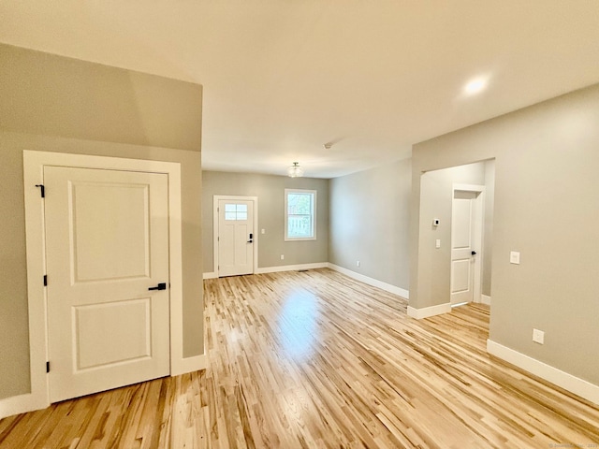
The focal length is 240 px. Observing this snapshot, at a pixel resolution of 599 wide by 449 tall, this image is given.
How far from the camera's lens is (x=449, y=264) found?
4.09 metres

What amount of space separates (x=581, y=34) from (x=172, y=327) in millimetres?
3751

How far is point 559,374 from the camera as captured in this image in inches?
88.0

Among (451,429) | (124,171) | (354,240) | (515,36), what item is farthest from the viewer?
(354,240)

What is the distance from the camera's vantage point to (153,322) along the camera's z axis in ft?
7.50

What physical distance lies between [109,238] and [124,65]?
55.2 inches

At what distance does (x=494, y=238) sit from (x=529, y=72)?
1.67 m

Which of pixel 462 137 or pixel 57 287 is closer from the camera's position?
pixel 57 287

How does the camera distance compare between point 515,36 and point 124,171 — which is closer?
point 515,36

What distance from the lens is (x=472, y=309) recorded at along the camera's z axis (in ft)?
13.8

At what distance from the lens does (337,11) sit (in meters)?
1.33

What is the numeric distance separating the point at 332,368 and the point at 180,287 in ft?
5.75

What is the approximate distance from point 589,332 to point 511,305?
57cm

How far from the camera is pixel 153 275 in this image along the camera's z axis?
7.48ft

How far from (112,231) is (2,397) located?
4.67 feet

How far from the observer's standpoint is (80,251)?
2059 mm

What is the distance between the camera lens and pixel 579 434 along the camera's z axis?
5.67 feet

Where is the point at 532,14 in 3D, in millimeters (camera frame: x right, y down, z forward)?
(1286, -1161, 1337)

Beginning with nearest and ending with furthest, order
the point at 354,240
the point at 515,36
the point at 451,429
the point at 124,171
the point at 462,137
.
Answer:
the point at 515,36
the point at 451,429
the point at 124,171
the point at 462,137
the point at 354,240

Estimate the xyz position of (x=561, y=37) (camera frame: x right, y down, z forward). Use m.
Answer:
(1.63, -1.16, 1.51)

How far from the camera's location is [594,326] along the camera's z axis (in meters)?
2.04

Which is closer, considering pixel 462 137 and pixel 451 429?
pixel 451 429

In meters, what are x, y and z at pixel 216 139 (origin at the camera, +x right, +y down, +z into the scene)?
(-1.23, -1.26, 3.59)
